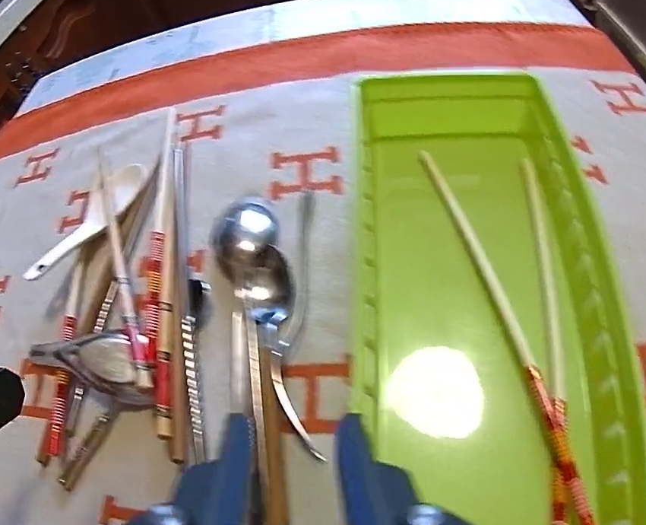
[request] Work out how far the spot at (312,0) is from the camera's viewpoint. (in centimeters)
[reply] I'd estimate 46.5 cm.
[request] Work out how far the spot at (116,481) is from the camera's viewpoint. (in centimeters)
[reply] I'd estimate 20.3 cm.
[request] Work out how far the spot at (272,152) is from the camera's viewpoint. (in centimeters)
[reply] I'd estimate 31.5 cm.
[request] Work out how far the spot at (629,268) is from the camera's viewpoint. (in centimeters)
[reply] I'd estimate 22.0 cm.
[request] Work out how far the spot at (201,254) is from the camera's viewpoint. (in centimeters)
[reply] I'd estimate 27.6 cm.
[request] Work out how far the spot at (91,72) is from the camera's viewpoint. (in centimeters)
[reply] I'd estimate 48.0 cm.
